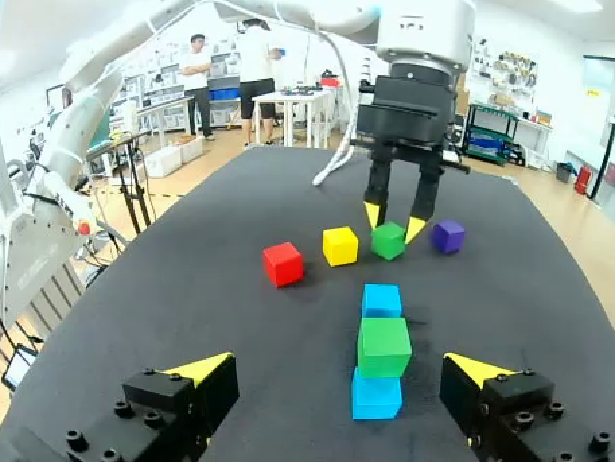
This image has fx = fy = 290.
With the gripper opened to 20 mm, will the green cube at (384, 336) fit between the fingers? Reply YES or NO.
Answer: NO.
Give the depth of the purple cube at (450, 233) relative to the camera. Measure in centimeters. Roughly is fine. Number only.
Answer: 34
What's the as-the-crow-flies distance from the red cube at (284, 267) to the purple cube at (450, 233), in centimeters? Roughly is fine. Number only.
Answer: 20
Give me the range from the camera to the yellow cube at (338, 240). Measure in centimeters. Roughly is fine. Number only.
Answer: 31
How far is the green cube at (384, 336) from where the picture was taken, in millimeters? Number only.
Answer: 173
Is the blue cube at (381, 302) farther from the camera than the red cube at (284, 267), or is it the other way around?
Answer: red cube
